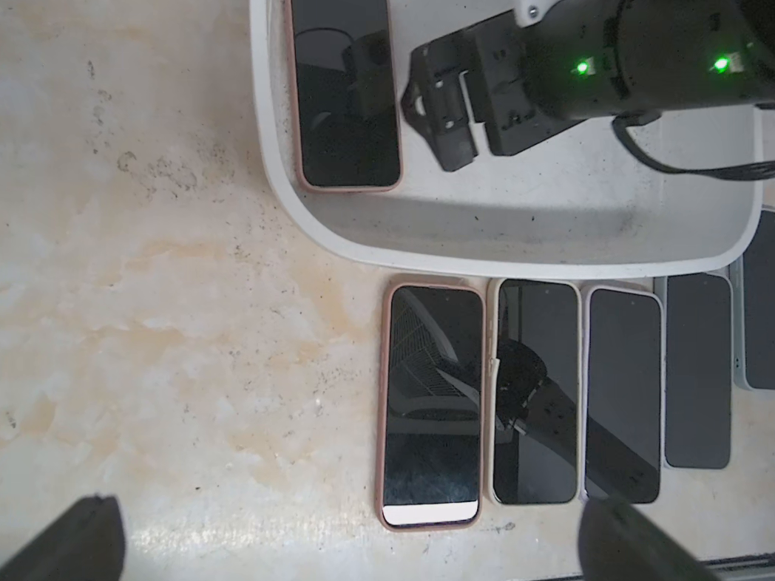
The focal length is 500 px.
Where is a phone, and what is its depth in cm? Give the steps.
Pixel: (345, 94)
Edges: (293, 77), (392, 73)
Apparent size = √((392 - 293)² + (77 - 73)²) = 99 px
Physical size ≈ 6.8 cm
Distance from the camera = focal length × physical size / apparent size = 500 × 6.8 / 99 = 34.3 cm
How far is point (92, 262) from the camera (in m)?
0.286
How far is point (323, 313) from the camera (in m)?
0.322
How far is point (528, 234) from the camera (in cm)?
37.0
